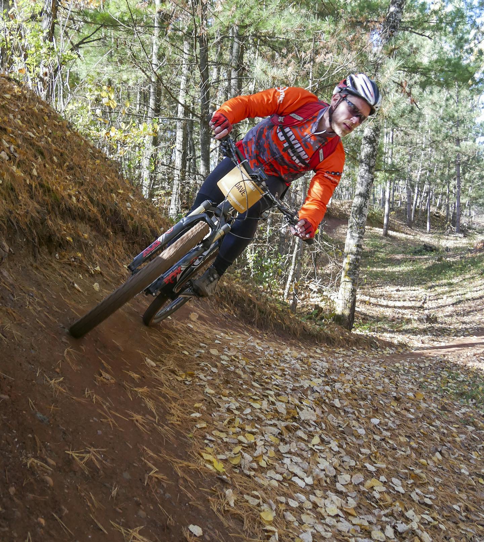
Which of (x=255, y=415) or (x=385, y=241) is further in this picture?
(x=385, y=241)

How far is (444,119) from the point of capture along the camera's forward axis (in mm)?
35688

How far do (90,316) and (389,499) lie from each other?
261cm

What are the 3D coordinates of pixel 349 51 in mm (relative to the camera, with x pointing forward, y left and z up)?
(8539, -2150, 4397)

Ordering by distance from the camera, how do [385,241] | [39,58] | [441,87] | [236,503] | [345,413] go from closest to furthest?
1. [236,503]
2. [345,413]
3. [39,58]
4. [441,87]
5. [385,241]

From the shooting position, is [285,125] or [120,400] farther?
[285,125]

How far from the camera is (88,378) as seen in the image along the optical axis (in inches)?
114

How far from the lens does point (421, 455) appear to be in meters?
4.18

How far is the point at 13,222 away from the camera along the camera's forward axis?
3494 mm

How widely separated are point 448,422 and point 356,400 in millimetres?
1384

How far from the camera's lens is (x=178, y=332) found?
468 centimetres

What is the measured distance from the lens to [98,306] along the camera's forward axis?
3.00 m

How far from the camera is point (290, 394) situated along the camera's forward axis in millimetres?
4309

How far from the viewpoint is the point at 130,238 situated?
18.4 ft

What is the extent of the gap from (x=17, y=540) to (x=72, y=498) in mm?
321

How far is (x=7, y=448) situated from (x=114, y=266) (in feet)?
9.95

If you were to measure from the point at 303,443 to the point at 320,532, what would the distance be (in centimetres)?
89

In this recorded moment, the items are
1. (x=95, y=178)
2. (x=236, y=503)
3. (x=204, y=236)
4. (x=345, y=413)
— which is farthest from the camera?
(x=95, y=178)

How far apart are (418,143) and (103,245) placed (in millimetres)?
42807

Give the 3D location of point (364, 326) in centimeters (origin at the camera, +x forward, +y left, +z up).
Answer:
(1182, -340, -153)

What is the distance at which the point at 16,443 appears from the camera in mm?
2100

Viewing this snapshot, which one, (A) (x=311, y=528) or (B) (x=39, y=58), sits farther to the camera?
(B) (x=39, y=58)

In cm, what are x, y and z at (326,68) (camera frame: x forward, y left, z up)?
(918, -183, 437)
